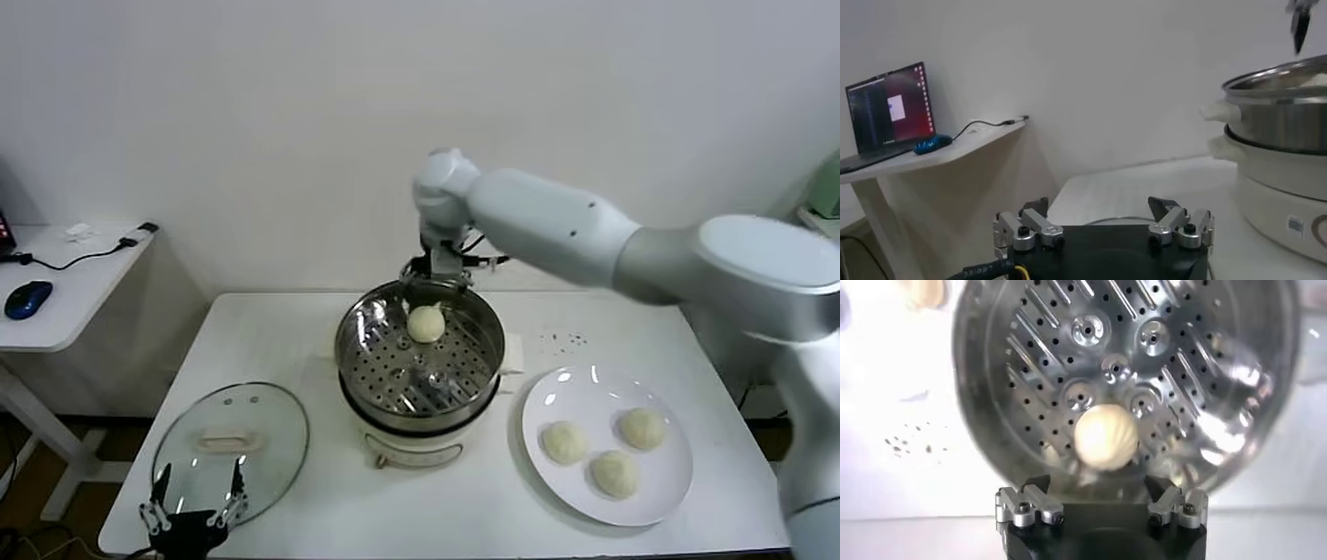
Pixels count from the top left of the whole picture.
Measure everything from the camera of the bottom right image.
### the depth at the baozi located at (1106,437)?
About 25.8 cm

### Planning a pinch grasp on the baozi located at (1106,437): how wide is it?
About 7.0 cm

